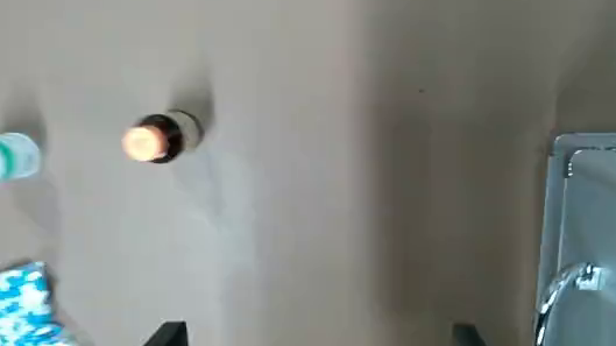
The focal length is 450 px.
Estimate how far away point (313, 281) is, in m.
0.505
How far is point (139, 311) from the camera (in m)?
0.505
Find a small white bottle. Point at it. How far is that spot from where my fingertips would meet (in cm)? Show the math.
Where the fingertips would meet: pixel (322, 331), depth: about 15.6 cm
Small white bottle: pixel (4, 157), depth: about 41.6 cm
Forward = object depth - fingertip depth = 41.6 - 15.6 = 26.0 cm
Right of the fingertips: about -31.0 cm
Down from the fingertips: about -7.6 cm
Total distance = sqrt(forward^2 + right^2 + down^2) = sqrt(26.0^2 + (-31.0)^2 + (-7.6)^2) = 41.2 cm
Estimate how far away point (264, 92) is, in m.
0.462
